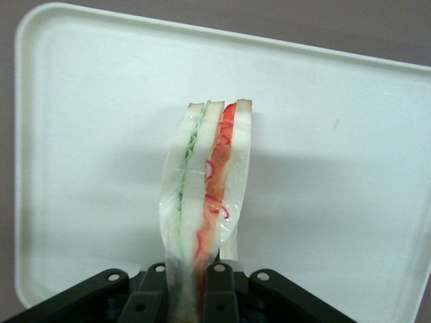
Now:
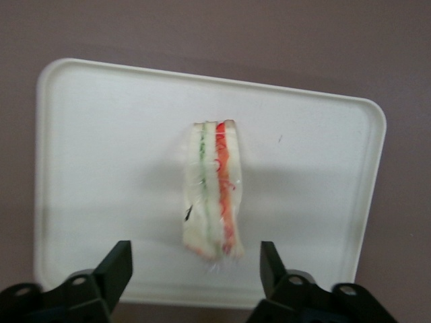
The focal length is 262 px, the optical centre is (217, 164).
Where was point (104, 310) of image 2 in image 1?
on the gripper
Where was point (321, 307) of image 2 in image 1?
on the gripper
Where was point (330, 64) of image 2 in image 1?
[413, 23]
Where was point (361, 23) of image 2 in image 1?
out of view
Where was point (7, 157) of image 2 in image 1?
out of view
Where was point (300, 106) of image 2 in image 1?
[365, 81]
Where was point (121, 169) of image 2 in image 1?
[126, 158]
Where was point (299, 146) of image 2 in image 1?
[360, 134]
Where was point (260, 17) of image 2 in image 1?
out of view
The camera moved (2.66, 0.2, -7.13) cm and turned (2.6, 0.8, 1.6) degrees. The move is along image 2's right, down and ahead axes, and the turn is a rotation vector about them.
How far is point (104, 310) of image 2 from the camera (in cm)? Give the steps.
Same point in image 1: it moves with the camera, so can't triangulate
Depth by eye ≈ 8.6 cm
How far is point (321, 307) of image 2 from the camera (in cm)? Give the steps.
Same point in image 1: it moves with the camera, so can't triangulate
Depth by eye ≈ 10.0 cm
